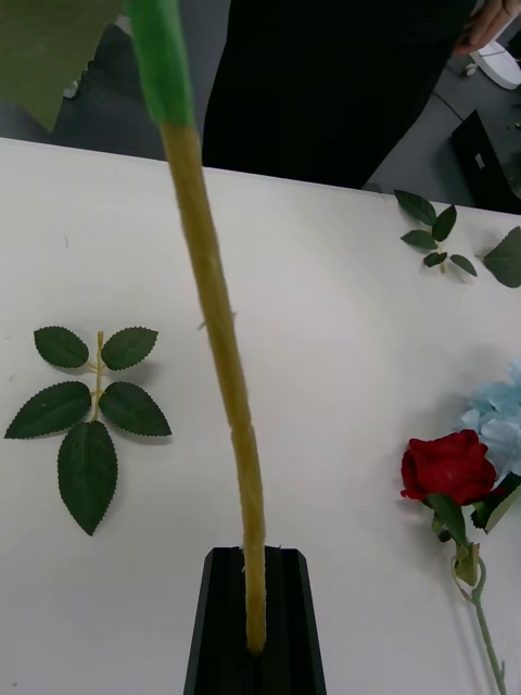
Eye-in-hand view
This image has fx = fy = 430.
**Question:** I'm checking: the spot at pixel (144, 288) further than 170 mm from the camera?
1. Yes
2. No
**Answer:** 1

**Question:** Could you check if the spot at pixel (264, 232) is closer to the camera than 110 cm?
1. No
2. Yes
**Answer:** 2

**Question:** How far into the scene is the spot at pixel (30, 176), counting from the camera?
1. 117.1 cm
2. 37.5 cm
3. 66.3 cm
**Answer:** 2

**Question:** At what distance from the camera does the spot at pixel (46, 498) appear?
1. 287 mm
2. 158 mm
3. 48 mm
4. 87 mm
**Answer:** 1

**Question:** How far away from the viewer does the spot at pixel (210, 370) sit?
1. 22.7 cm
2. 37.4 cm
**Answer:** 2

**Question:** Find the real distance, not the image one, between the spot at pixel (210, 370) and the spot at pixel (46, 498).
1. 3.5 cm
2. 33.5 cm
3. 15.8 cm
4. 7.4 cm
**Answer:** 3

